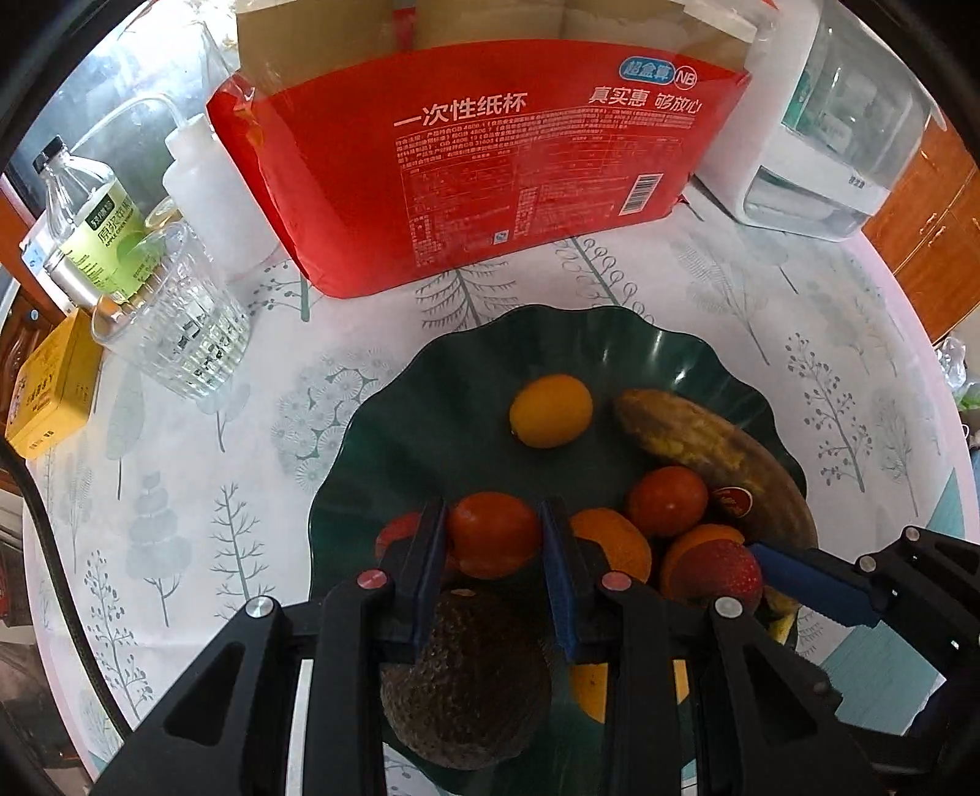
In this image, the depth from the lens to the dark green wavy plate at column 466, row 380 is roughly 17.4 cm.
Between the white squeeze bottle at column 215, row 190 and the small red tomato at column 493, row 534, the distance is 25.6 cm.
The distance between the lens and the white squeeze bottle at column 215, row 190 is 16.0 cm.
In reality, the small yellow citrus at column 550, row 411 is 3.7 cm wide.
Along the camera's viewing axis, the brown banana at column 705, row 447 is 14.3 cm out.
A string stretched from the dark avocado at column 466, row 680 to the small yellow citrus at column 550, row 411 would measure 10.7 cm.
